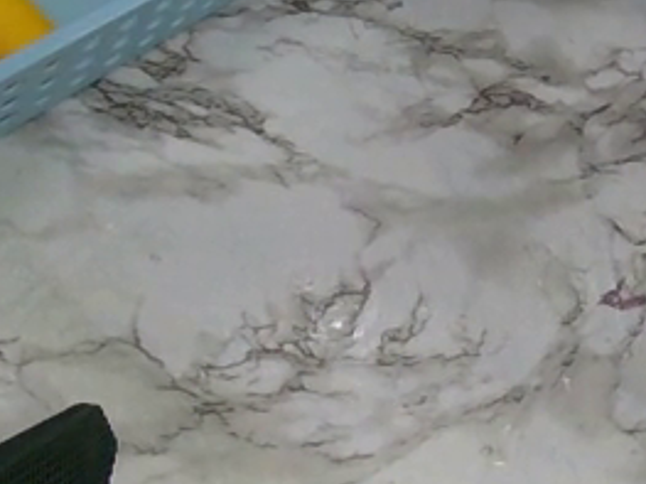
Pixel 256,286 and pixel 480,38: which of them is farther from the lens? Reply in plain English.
Pixel 480,38 sits farther back.
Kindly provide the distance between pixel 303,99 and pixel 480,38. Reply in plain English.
Straight line: 9.5cm.
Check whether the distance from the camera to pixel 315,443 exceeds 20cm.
yes
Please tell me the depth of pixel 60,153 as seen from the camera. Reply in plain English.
Its depth is about 37.0cm.
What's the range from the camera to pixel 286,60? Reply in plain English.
Roughly 41.1cm.
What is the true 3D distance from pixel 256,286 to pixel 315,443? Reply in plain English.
The distance is about 6.5cm.
